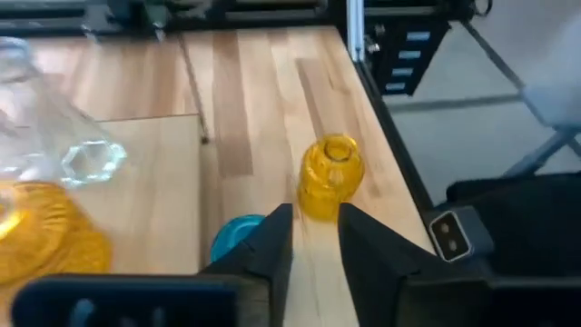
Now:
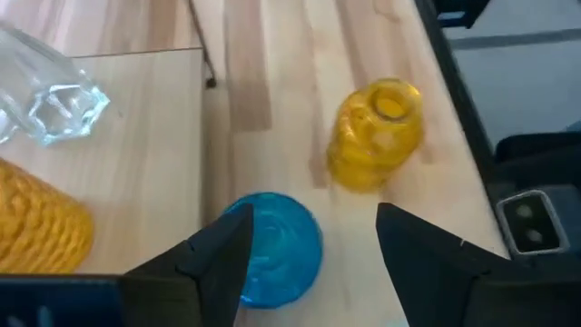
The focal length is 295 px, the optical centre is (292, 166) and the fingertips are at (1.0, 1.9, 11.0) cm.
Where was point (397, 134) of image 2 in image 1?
[343, 172]
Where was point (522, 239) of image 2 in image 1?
[446, 249]
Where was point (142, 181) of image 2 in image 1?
[153, 215]
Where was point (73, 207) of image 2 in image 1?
[97, 235]
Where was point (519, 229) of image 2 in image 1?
[444, 242]
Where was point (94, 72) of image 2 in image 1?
[113, 132]
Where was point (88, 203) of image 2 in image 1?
[107, 233]
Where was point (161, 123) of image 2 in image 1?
[167, 171]
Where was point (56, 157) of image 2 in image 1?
[81, 197]
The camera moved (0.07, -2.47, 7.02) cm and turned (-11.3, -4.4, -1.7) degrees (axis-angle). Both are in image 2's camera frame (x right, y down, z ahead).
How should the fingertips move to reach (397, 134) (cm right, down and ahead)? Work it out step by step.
Same point in image 1: (343, 172)
Lens distortion: small
With the camera's turn undone = (343, 172) rotated by (11.3, 4.4, 1.7) degrees = (368, 115)
Parallax in x = 368 - 397 = -29 px
Pixels from centre = 368 - 292 = 76 px
Depth = (focal length * move right - pixels from centre * move ahead) / parallax = (295 * 0.07 - 76 * 7.02) / (-29) = (20.65 - 533.52) / (-29) = -512.87 / (-29) = 17.7 cm
Right of the camera = (x - centre x) * depth / focal length = (397 - 292) * 17.7 / 295 = 6.3 cm
Down from the camera = (y - centre y) * depth / focal length = (134 - 166) * 17.7 / 295 = -1.9 cm
From the fingertips = (right, down, depth) - fingertips = (6.3, -1.9, 17.7) - (1.0, 1.9, 11.0) = (5.3, -3.8, 6.7) cm
Between the fingers? no
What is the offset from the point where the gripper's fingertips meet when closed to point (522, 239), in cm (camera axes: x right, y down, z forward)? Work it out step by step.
Same point in image 1: (446, 249)
Lens distortion: small
With the camera's turn undone = (446, 249) rotated by (11.3, 4.4, 1.7) degrees = (468, 196)
Parallax in x = 468 - 522 = -54 px
Pixels from centre = 468 - 292 = 176 px
Depth = (focal length * move right - pixels from centre * move ahead) / parallax = (295 * 0.07 - 176 * 7.02) / (-54) = (20.65 - 1235.52) / (-54) = -1214.87 / (-54) = 22.5 cm
Right of the camera: about 17.8 cm
Down from the camera: about 5.7 cm
From the fingertips = (right, down, depth) - fingertips = (17.8, 5.7, 22.5) - (1.0, 1.9, 11.0) = (16.8, 3.8, 11.5) cm
Between the fingers? no
